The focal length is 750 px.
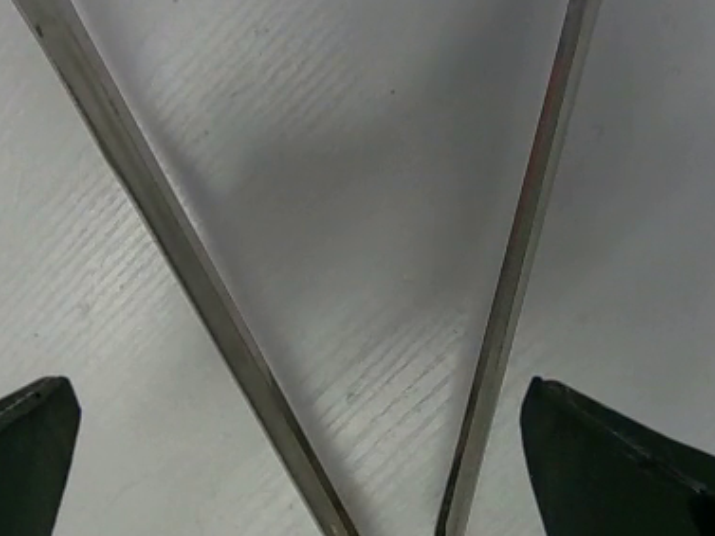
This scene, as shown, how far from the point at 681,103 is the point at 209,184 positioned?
0.118 metres

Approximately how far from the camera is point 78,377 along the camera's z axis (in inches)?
8.18

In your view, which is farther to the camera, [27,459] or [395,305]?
[395,305]

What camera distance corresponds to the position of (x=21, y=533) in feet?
0.388

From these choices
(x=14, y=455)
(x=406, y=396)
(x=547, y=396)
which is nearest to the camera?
(x=14, y=455)

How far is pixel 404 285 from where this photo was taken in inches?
7.87

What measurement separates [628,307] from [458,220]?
0.166 feet

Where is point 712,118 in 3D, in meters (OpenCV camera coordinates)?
(0.085, -0.036, 0.188)

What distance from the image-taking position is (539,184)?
7.59 inches

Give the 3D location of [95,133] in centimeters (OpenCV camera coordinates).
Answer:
(-6.8, -3.5, 19.0)

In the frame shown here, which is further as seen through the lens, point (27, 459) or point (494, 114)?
point (494, 114)

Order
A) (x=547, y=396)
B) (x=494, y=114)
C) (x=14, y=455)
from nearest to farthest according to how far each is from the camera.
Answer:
(x=14, y=455)
(x=547, y=396)
(x=494, y=114)

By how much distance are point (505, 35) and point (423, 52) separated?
0.020m

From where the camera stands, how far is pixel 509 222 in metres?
0.195

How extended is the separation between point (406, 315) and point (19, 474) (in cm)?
11.1

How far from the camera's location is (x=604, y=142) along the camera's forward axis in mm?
190

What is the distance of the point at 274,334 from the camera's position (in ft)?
0.669

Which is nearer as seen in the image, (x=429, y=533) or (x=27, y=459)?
(x=27, y=459)

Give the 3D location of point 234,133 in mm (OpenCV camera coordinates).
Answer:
(-32, -34, 190)

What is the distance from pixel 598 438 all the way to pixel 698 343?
4.10 inches

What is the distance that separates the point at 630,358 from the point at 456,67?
9.0 cm

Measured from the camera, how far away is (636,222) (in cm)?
19.5

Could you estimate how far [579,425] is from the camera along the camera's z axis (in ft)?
0.402
